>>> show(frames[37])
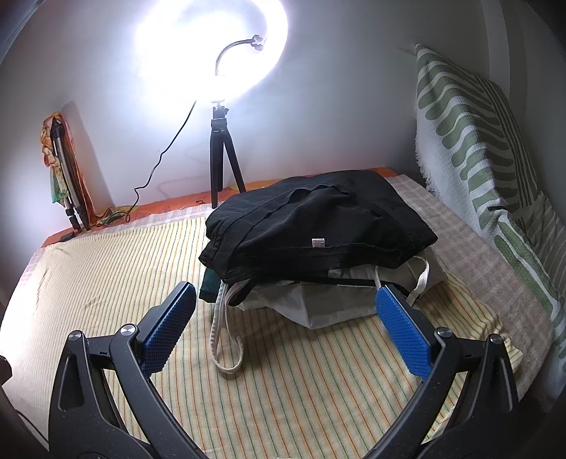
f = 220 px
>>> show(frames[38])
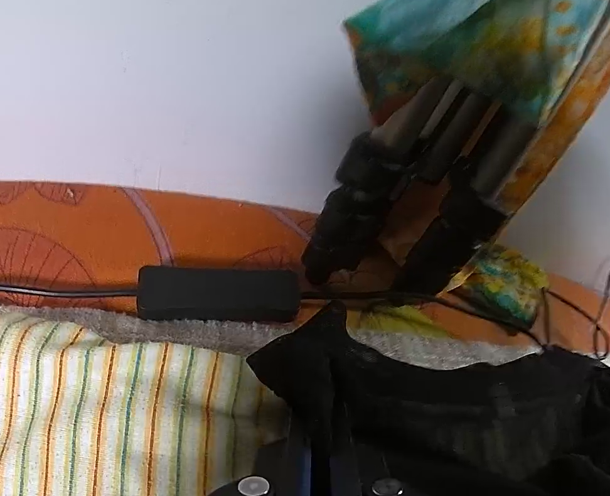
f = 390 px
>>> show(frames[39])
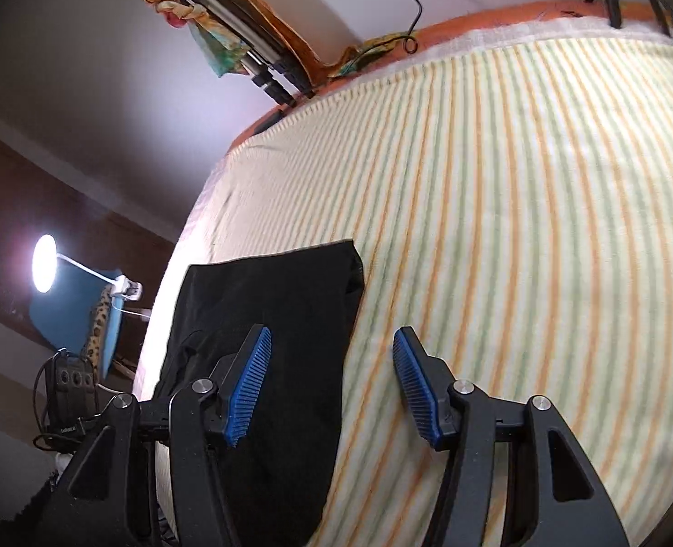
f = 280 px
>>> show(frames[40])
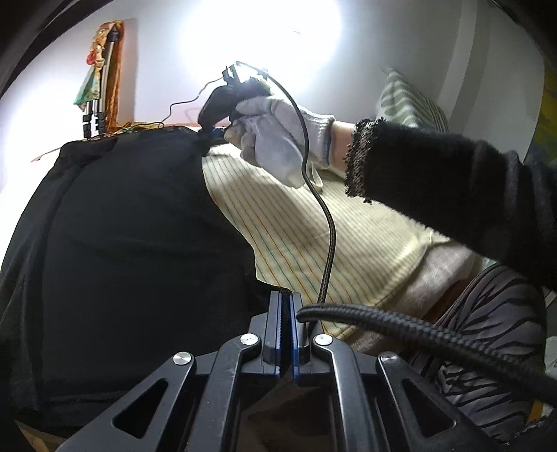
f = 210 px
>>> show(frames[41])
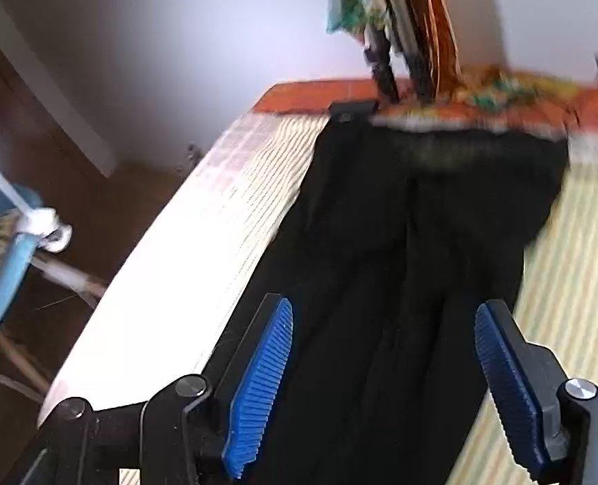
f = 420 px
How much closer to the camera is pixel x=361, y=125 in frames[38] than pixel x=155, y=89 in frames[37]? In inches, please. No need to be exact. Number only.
6
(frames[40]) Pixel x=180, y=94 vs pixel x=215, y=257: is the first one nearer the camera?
nope
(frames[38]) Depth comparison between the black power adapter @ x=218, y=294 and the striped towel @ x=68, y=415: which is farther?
black power adapter
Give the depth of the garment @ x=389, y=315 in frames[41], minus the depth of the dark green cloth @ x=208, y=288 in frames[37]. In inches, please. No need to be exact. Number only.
3
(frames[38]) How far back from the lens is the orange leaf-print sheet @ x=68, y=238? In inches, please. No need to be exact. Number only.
7
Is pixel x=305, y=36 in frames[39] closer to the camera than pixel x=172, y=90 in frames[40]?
yep
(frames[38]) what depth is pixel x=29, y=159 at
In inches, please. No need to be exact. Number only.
8
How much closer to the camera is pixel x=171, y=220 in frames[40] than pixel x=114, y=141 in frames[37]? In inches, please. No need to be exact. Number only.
8
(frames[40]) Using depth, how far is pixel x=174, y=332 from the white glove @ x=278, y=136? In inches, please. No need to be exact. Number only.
8
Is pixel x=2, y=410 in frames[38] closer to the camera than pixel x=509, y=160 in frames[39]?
yep
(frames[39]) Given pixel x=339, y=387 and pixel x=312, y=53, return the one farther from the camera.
pixel x=312, y=53
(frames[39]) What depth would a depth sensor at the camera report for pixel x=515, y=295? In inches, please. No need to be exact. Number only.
4
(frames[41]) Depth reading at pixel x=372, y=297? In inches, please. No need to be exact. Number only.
14
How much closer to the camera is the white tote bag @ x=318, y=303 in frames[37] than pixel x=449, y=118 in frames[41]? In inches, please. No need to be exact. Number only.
7
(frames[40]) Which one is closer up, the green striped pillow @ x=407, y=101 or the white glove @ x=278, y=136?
white glove
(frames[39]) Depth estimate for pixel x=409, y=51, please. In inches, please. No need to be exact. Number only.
9
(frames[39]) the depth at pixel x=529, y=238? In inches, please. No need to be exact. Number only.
5
